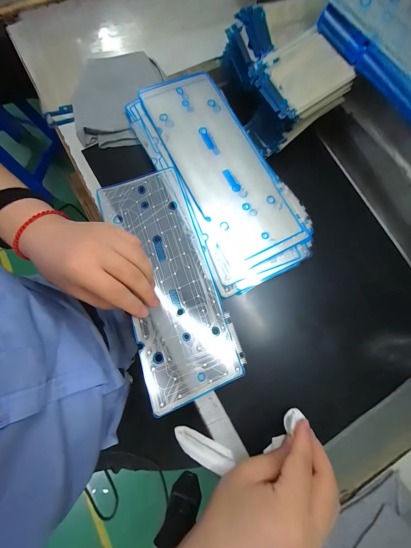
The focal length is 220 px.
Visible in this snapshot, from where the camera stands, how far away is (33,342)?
0.816 ft

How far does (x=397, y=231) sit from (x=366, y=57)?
0.741ft

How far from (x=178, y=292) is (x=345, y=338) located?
1.027 ft

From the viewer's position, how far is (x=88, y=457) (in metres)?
0.333

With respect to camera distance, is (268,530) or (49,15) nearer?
(268,530)

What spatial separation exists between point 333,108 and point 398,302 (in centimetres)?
29.8

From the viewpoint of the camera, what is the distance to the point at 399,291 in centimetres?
34.0

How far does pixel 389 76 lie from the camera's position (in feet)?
0.767

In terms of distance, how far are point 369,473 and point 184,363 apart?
244mm

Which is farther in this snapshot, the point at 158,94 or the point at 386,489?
the point at 158,94

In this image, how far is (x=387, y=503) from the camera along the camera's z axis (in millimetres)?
226

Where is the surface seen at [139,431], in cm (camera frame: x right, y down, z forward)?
(-12.5, 29.8, 40.6)

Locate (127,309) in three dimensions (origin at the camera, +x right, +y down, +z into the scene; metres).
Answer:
(-0.079, 0.036, 0.218)

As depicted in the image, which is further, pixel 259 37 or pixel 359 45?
pixel 259 37

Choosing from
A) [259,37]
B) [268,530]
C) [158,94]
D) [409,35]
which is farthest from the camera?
[158,94]

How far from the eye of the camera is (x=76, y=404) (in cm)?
30.2

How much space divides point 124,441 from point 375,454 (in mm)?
391

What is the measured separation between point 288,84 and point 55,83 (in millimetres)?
401

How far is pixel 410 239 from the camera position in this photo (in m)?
0.316

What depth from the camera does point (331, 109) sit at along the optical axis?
278mm

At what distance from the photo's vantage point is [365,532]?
0.727ft

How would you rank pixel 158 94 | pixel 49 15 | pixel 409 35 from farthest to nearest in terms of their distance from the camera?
1. pixel 49 15
2. pixel 158 94
3. pixel 409 35

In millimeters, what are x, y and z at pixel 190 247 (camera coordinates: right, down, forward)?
(-19, -34, 275)
